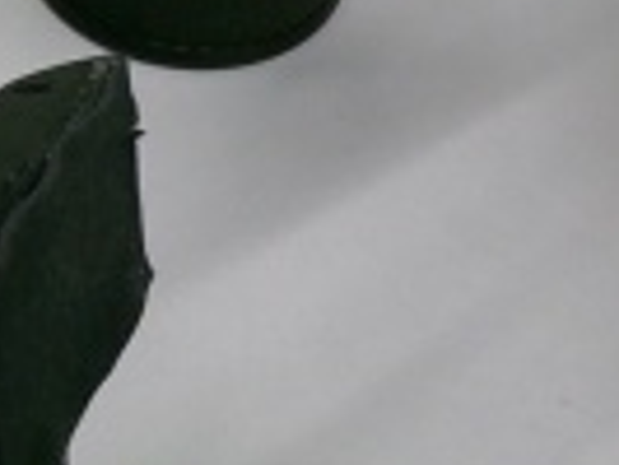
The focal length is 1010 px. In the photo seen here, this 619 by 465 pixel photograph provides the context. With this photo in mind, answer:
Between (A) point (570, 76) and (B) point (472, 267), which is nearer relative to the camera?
(B) point (472, 267)

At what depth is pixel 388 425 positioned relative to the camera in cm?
21.0

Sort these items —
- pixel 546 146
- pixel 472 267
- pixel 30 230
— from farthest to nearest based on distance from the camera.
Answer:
1. pixel 546 146
2. pixel 472 267
3. pixel 30 230

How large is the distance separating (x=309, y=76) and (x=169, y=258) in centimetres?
6.2

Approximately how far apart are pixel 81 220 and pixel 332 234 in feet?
0.462

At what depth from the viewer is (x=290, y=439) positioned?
0.673 feet

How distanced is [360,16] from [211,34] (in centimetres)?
4.6

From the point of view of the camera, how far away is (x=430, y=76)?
0.261 m

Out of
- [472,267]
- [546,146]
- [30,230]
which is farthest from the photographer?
[546,146]

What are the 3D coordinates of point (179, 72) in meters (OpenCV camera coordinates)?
(-0.031, -0.039, 0.248)

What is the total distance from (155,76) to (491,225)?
88 millimetres

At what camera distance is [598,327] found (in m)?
0.229

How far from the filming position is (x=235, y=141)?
240mm

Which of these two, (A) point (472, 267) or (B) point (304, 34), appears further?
(B) point (304, 34)

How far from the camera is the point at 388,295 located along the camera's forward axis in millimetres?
226

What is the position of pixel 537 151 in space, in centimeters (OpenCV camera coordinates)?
(5.9, -2.1, 25.4)

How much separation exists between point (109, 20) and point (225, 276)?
0.070m

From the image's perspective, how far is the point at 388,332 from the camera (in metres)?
0.221

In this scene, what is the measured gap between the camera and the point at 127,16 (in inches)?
9.48

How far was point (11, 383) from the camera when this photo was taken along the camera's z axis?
82 millimetres

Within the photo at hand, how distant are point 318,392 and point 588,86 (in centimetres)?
11.9

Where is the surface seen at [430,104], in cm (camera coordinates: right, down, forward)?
(3.1, -3.3, 25.6)

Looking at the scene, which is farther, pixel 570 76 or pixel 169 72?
pixel 570 76
